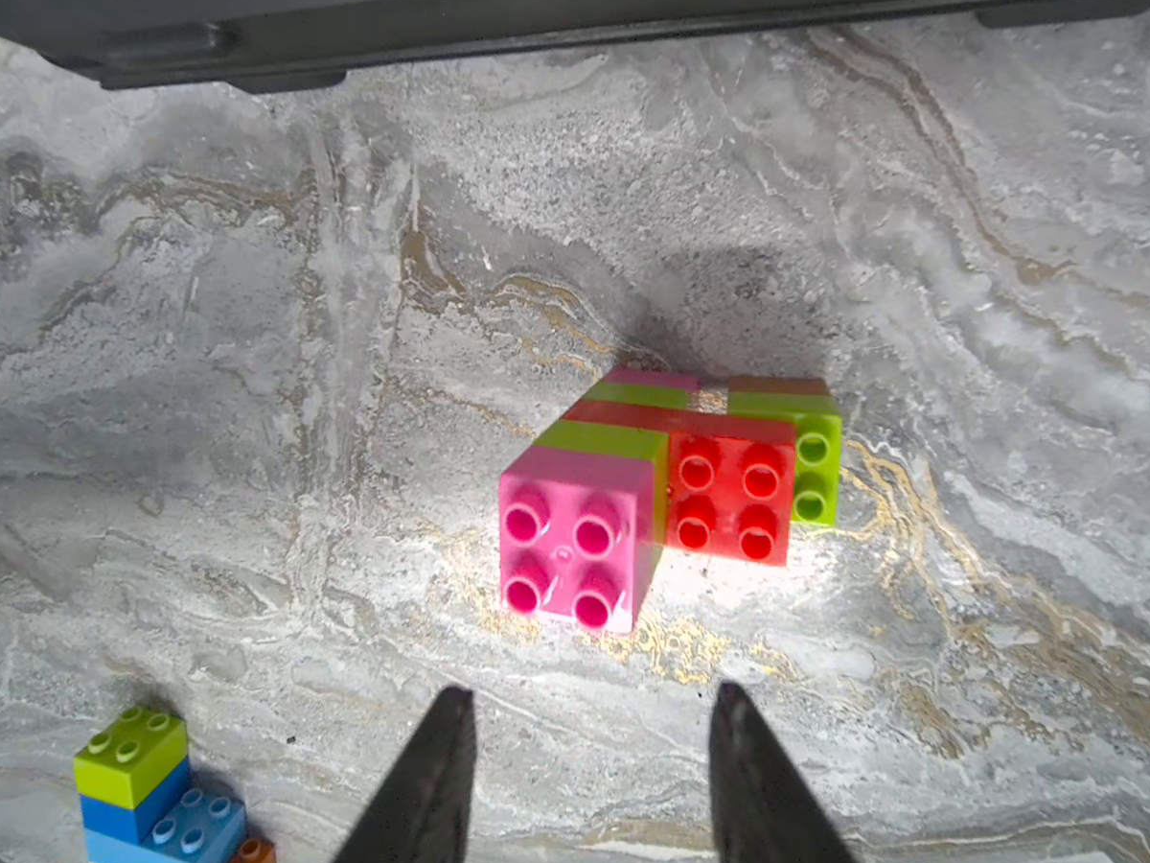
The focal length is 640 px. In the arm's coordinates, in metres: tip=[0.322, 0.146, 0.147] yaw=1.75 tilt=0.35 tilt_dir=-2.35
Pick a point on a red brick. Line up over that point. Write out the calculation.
Red brick: pixel (727, 494)
Spot straight below the gripper: (641, 577)
Offset right in the picture ≈ 0.017 m
Offset up in the picture ≈ 0.005 m
Picture right, in the arm's axes = (cos(yaw), sin(yaw)) = (cos(1.75), sin(1.75)) = (-0.178, 0.984)
Picture up, in the arm's axes = (-sin(yaw), cos(yaw)) = (-0.984, -0.178)
Move = offset right × picture right + offset up × picture up = 0.017 × (-0.178, 0.984) + 0.005 × (-0.984, -0.178) = (-0.008, 0.016) m
Target = tip + move = (0.322, 0.146) + (-0.008, 0.016) = (0.314, 0.162) m
Distance to move = √((-0.008)² + 0.016²) = 0.018 m
Lined up before moving (within 0.02 m)? 0.018 < 0.02, so yes
